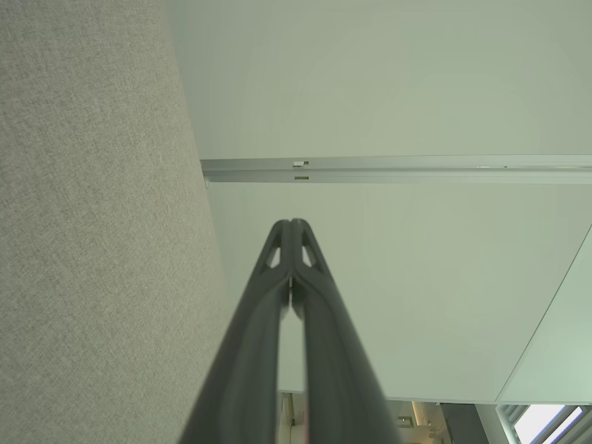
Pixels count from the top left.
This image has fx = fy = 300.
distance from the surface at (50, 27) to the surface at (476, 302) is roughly 1008 millimetres
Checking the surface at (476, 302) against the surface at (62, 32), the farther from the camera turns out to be the surface at (476, 302).
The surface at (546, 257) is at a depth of 765 millimetres.
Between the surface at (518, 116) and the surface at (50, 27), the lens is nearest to the surface at (50, 27).
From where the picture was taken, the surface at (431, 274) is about 817 millimetres away.
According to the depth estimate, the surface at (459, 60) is 523 millimetres from the camera.
